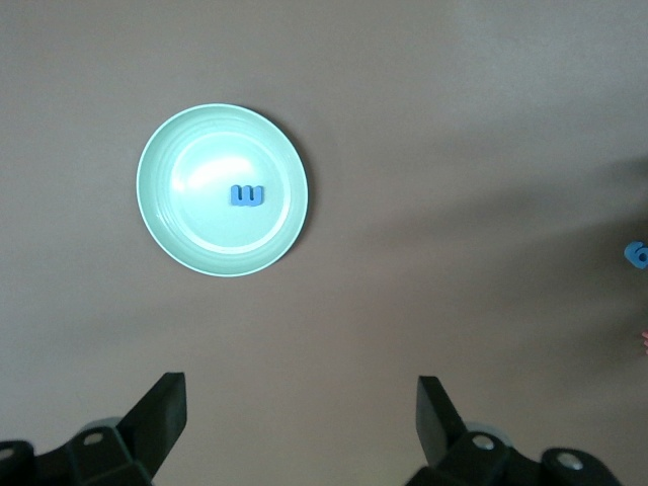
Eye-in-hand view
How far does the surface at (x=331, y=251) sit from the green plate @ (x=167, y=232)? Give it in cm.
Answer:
20 centimeters
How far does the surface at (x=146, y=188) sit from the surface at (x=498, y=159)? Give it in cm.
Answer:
42 centimeters
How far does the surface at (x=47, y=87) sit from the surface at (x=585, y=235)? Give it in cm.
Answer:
67 centimeters
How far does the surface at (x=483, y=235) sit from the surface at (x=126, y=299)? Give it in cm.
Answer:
47 centimeters
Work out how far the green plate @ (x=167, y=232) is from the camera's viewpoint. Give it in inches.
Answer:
19 inches
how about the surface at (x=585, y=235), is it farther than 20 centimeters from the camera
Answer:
yes
